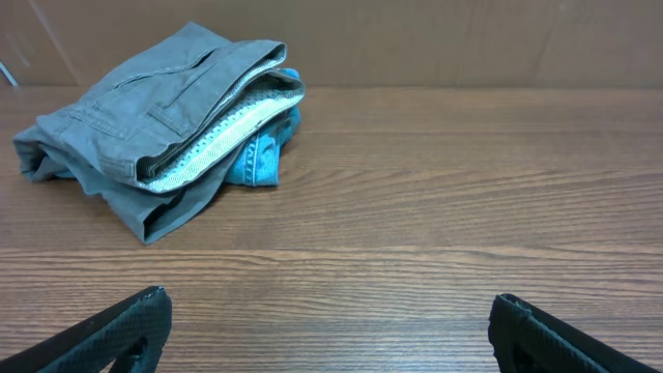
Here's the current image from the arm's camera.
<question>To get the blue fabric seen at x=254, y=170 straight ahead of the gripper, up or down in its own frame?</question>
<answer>down</answer>
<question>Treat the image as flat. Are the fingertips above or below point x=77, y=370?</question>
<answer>above</answer>
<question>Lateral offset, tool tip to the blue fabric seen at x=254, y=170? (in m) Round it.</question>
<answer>left: 0.08</answer>
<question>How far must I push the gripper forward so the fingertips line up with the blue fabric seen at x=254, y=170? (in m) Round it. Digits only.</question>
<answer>0.26</answer>
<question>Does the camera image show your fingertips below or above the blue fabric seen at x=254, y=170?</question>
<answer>below</answer>
